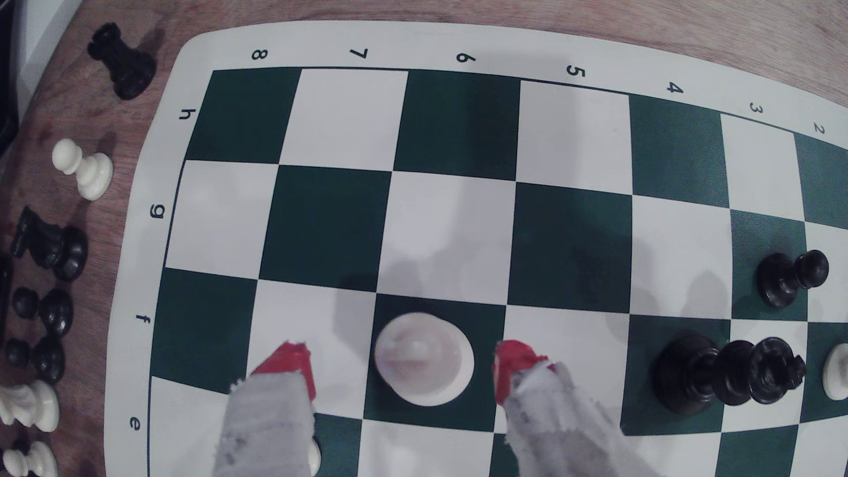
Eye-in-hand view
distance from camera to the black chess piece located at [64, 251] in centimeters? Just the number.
15.1
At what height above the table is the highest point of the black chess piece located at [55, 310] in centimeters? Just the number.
2.9
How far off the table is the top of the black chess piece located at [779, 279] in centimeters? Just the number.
3.0
